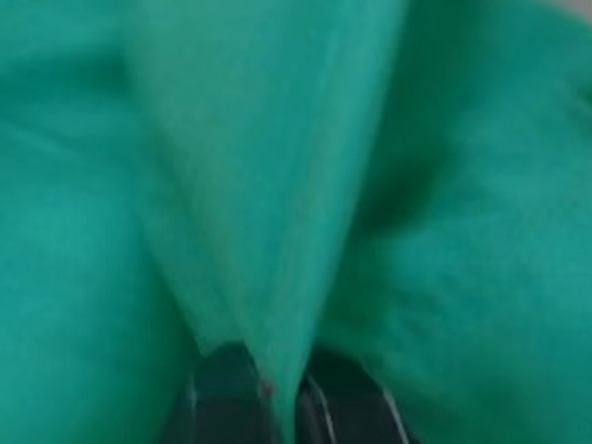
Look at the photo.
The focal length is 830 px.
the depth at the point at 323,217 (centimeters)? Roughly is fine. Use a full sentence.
In camera coordinates, the point at 323,217 has a depth of 8 cm.
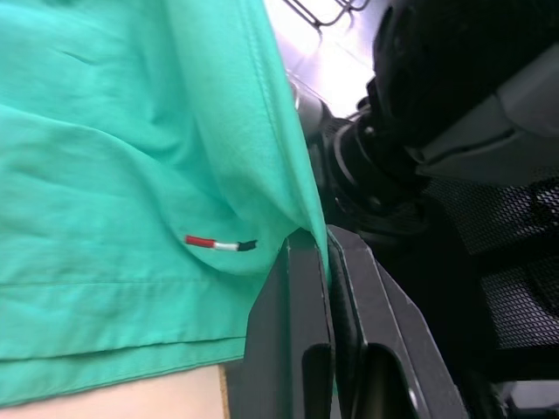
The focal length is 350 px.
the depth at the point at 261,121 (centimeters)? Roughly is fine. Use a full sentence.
In camera coordinates, the point at 261,121 has a depth of 8 cm.
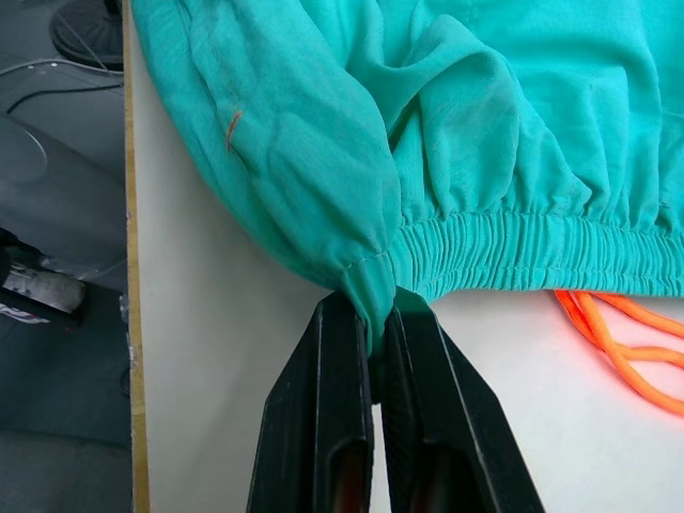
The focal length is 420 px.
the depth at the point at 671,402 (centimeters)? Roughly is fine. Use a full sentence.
In camera coordinates, the point at 671,402 has a depth of 14 cm.
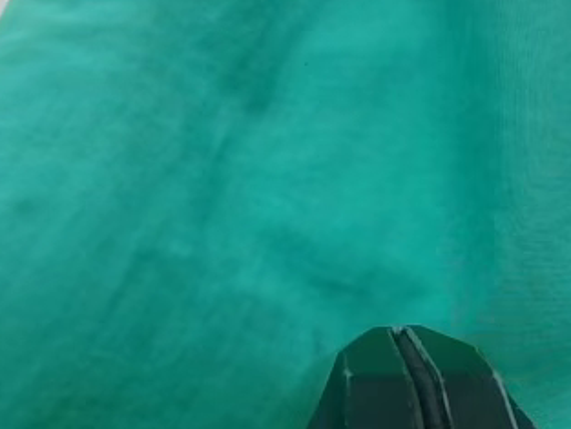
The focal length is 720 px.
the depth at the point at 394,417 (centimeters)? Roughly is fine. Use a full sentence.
In camera coordinates, the point at 394,417 has a depth of 7 cm.
